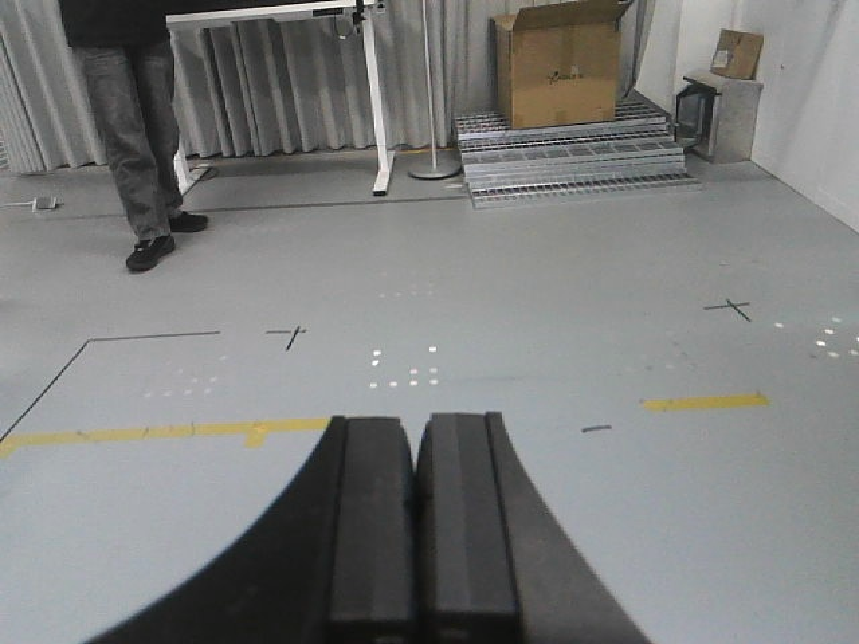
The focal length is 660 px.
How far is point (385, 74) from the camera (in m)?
3.51
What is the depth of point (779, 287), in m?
2.00
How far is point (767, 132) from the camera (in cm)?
292.1
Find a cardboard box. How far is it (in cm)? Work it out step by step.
Position in the image: (738, 50)
Endpoints: (716, 49), (757, 59)
Size in pixels = √((757 − 716)² + (59 − 49)²) = 42 px
Actual size ≈ 18.5 cm
Depth = focal length × actual size ÷ size in pixels = 660 × 18.5 ÷ 42 = 290.7 cm
